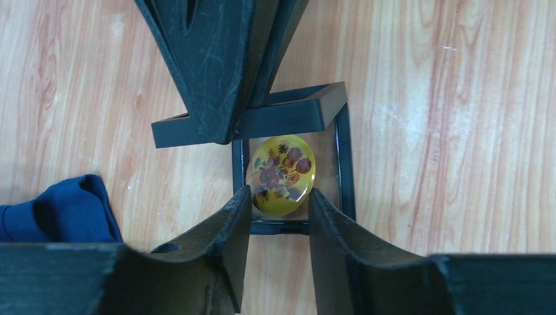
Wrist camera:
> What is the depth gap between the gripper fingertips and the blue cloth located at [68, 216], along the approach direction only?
About 2.0 centimeters along the axis.
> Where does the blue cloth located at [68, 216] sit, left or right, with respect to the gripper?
Should be left.
